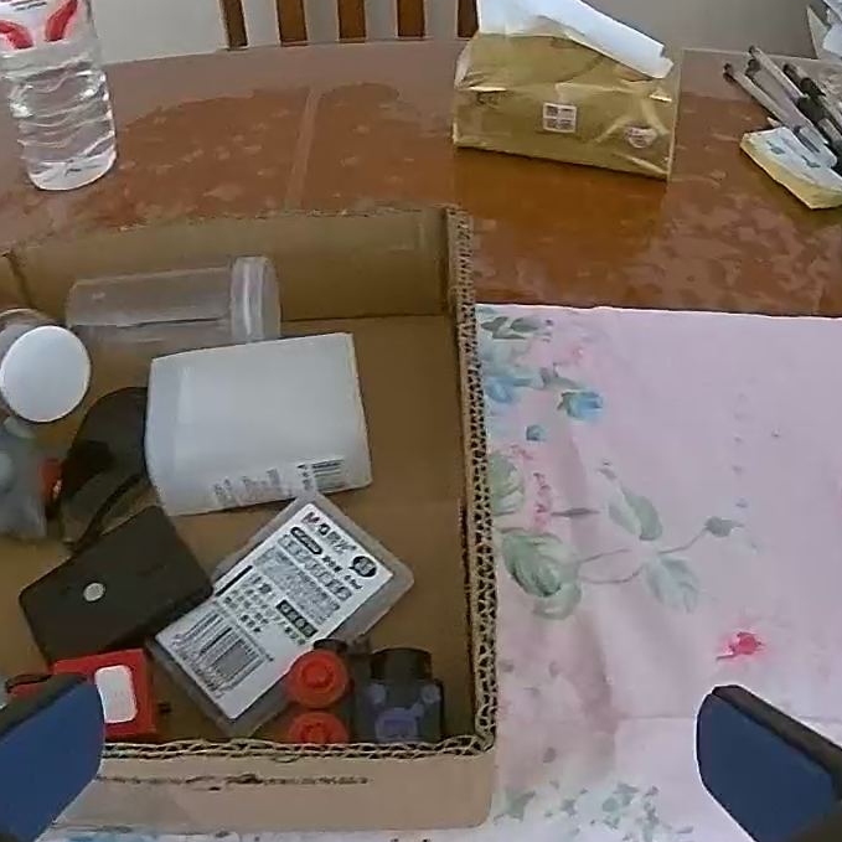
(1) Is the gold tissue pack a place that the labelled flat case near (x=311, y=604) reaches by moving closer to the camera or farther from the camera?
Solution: farther
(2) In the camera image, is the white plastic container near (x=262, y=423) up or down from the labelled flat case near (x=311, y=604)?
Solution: up
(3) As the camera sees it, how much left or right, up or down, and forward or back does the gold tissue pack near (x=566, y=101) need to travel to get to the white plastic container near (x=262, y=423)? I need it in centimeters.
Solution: left 14.7, down 19.7, back 15.6
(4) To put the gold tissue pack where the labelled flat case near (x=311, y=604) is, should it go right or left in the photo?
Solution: left
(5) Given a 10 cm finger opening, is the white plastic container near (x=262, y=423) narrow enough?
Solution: Yes
